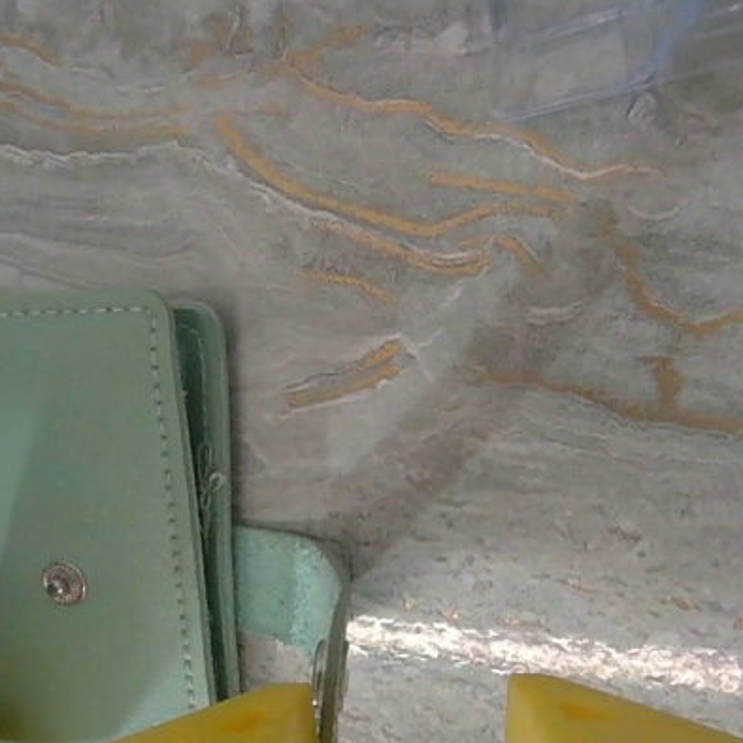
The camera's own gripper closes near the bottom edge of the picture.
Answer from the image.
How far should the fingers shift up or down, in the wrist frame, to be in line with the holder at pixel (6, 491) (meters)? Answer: up 0.006 m
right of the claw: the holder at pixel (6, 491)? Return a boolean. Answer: false
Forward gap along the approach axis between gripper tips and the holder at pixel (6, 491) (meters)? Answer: 0.046 m
